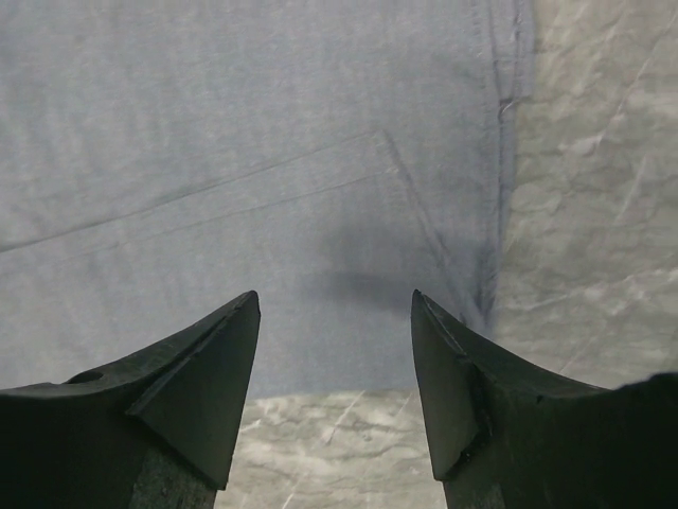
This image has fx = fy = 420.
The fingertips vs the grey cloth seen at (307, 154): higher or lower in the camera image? Lower.
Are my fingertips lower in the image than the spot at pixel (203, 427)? No.
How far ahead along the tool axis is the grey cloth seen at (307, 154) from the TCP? 65 millimeters.
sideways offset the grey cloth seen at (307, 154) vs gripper Left 12 millimeters.
